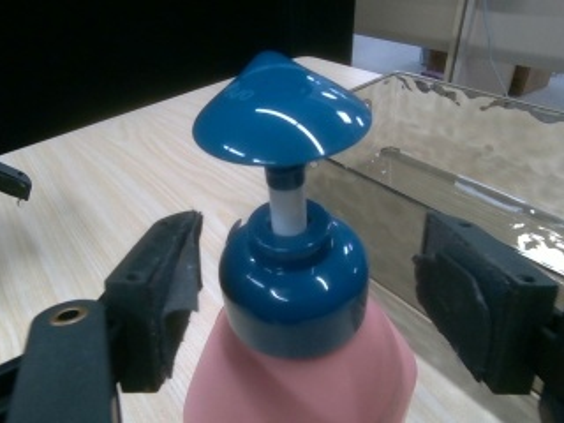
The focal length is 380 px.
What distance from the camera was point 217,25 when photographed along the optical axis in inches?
47.29

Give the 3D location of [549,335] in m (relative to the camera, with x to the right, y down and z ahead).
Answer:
(0.045, 0.021, 0.065)

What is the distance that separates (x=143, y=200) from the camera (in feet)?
1.146

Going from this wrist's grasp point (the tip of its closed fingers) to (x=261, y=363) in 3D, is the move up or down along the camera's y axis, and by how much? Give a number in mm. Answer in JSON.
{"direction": "down", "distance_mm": 32}

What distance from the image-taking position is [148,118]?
49.7 cm

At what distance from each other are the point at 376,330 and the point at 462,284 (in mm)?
33

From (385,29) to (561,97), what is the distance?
1.005m

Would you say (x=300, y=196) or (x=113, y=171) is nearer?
(x=300, y=196)

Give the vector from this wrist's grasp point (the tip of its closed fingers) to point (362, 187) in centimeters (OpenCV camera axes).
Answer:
(3.8, -2.0, 10.4)

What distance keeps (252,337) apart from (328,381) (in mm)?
22

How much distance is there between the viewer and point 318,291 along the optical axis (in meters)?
0.085

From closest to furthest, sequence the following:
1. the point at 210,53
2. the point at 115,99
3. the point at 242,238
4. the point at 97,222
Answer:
the point at 242,238 → the point at 97,222 → the point at 115,99 → the point at 210,53

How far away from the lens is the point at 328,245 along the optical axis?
0.088m

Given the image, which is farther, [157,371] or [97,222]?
[97,222]

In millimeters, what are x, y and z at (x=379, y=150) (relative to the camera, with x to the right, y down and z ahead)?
(95, -59, 373)

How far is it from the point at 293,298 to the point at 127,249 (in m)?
0.246

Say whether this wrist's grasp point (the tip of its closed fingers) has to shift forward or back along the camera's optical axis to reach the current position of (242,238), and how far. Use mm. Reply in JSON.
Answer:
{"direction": "back", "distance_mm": 20}

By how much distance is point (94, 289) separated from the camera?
0.266 m

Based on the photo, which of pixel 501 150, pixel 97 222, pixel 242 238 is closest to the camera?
pixel 242 238

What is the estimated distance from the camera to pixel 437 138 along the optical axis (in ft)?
1.120

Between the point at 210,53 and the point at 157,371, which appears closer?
the point at 157,371

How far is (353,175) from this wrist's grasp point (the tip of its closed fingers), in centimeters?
11.3

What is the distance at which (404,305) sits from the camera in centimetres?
23.6

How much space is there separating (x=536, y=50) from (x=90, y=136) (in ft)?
5.208

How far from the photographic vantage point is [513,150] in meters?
0.298

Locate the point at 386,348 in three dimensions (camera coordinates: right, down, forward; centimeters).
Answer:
(2.9, 3.8, 10.7)

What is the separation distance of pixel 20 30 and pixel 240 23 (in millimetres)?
661
